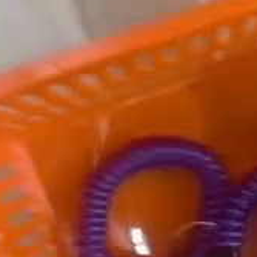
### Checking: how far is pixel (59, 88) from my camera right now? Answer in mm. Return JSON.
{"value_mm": 124}

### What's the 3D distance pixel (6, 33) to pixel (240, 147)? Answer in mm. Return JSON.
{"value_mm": 83}

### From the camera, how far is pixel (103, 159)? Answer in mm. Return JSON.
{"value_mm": 169}

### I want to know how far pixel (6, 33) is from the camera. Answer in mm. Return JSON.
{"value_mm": 171}

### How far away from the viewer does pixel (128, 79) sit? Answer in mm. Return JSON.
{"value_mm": 140}

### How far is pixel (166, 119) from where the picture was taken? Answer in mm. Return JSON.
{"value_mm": 167}

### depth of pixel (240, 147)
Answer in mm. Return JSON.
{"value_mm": 166}

